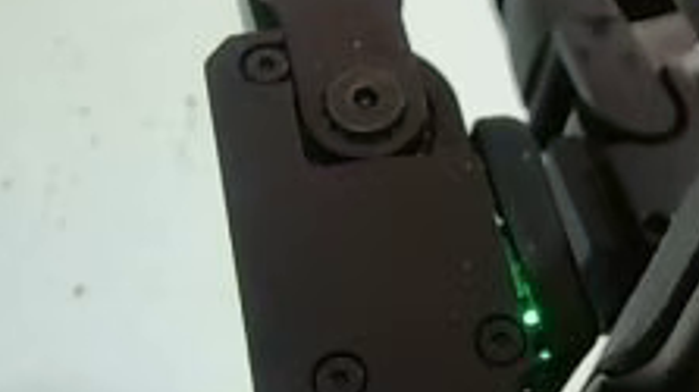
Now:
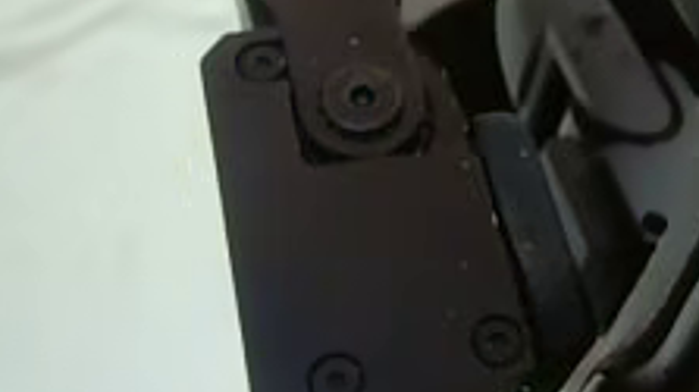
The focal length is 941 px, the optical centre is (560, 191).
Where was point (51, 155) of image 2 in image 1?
[111, 12]
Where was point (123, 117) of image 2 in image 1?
out of view
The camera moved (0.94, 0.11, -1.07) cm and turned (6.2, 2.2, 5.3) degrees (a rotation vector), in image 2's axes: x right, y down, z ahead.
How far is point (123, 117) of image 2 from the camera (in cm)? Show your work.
Same point in image 1: out of view, so can't triangulate
Estimated depth ≈ 34.0 cm
